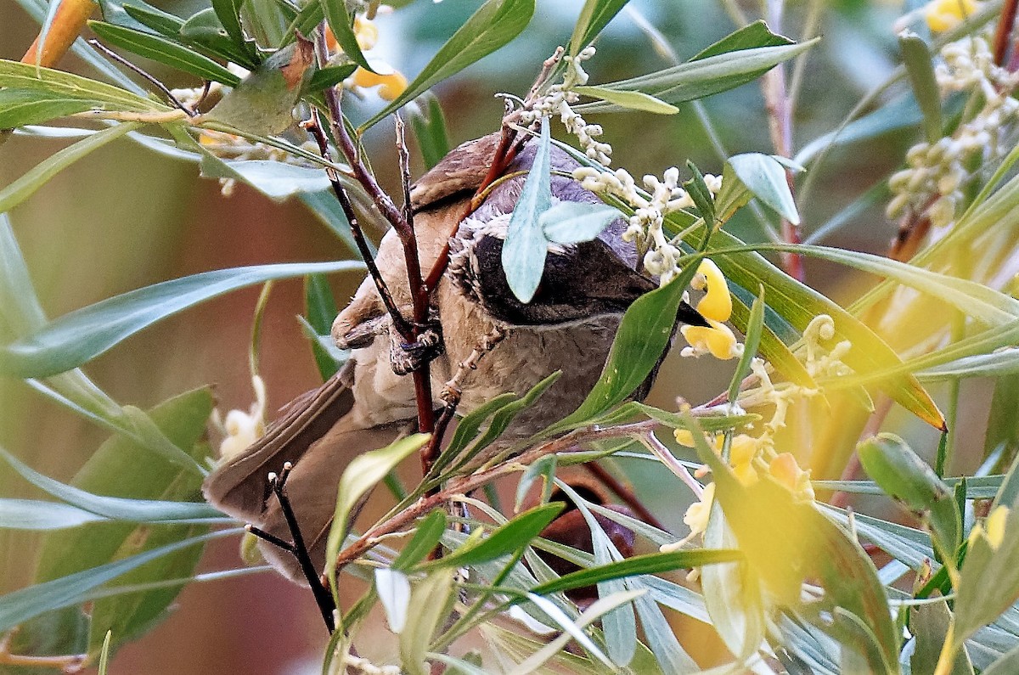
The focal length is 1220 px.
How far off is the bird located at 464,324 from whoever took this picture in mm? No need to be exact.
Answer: 336 millimeters
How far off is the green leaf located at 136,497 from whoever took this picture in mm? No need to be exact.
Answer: 352 millimeters
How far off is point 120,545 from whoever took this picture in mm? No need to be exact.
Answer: 350 millimeters
